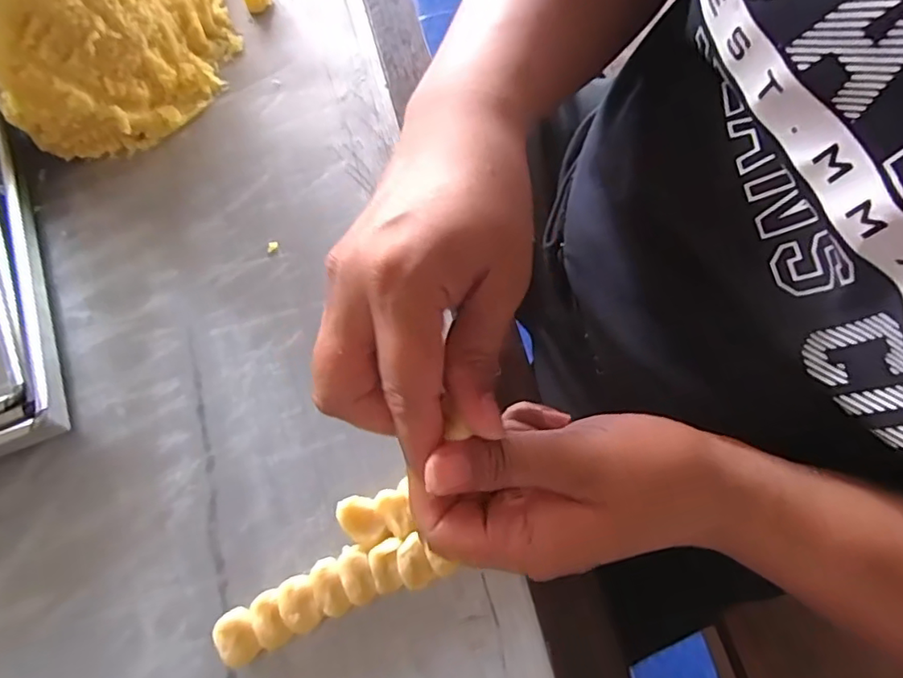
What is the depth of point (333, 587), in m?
0.278
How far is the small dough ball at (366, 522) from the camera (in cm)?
29.4
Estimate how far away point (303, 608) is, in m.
0.274
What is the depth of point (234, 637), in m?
0.270
